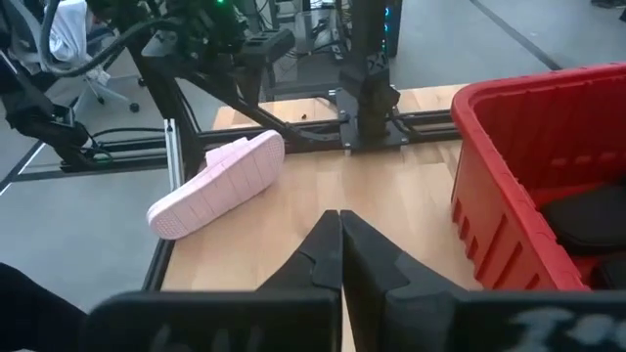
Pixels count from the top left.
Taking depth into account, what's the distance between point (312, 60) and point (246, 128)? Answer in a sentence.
That's roughly 208 cm.
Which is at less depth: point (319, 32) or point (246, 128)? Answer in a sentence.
Point (246, 128) is in front.
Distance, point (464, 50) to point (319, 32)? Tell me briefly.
Around 123 cm.
